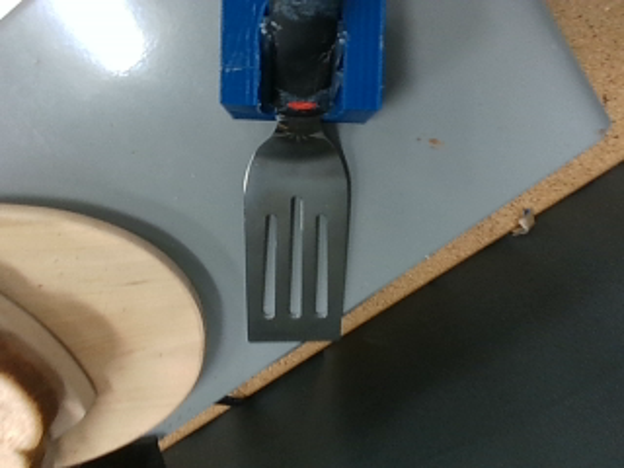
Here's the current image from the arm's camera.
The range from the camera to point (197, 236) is 0.248 m.
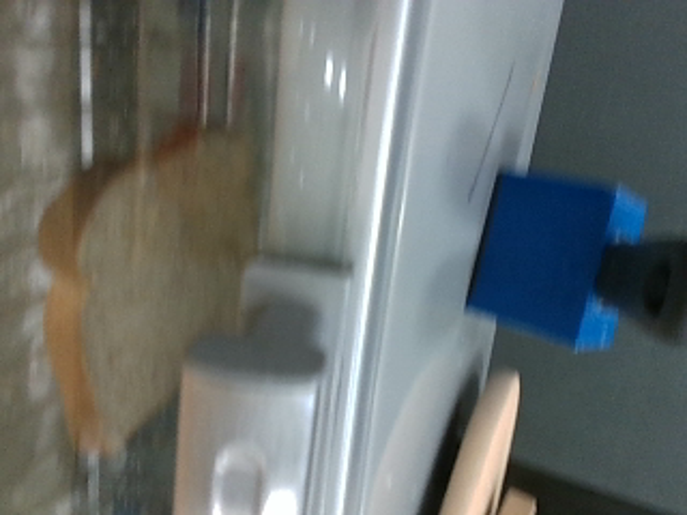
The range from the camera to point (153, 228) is 0.223 m.
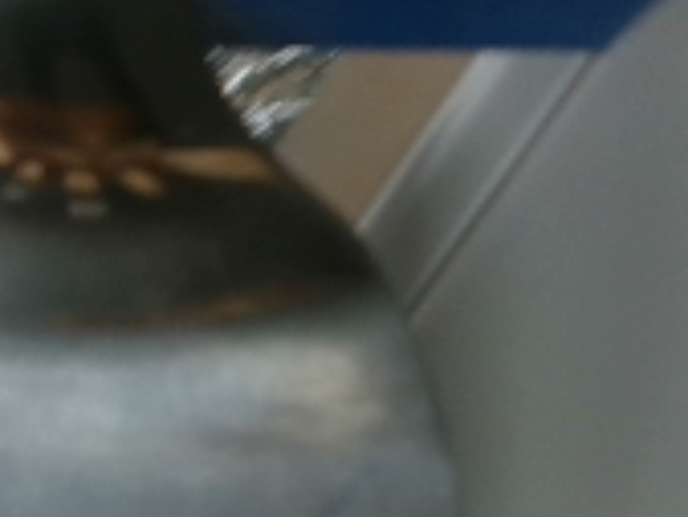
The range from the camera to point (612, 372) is 0.132 m.
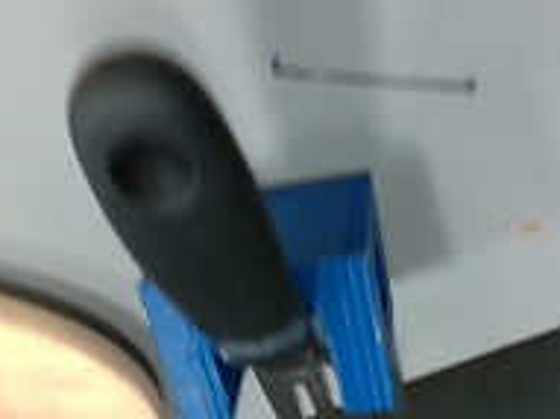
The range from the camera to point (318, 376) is 0.268 m.
